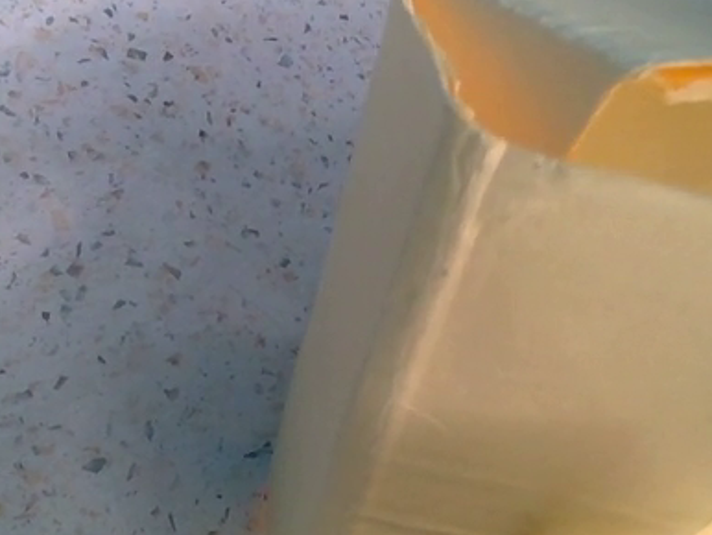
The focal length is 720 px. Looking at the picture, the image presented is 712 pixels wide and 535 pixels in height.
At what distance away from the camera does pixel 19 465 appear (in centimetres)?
12.6

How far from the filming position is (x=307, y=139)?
187 millimetres

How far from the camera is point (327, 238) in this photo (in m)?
0.178

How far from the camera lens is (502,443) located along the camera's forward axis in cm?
8.2

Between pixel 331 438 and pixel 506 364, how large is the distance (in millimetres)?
26

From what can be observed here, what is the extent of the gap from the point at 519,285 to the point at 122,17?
5.56 inches

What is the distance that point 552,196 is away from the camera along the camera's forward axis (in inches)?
2.64

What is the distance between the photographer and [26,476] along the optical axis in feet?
0.414

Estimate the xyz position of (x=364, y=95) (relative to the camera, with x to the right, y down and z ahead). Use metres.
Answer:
(0.002, -0.047, 0.203)

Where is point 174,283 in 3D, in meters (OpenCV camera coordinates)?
(-0.040, 0.003, 0.155)

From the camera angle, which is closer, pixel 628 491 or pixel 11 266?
pixel 628 491

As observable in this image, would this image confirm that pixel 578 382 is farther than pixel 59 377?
No

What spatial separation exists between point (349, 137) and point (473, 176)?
5.19 inches

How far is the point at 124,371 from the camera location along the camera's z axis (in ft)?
0.467

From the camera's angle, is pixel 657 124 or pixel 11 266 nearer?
pixel 657 124

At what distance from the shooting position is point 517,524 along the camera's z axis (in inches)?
3.51

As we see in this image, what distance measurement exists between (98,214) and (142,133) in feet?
0.079

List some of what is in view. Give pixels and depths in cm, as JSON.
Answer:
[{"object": "paper box", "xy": [576, 358], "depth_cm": 7.6}]
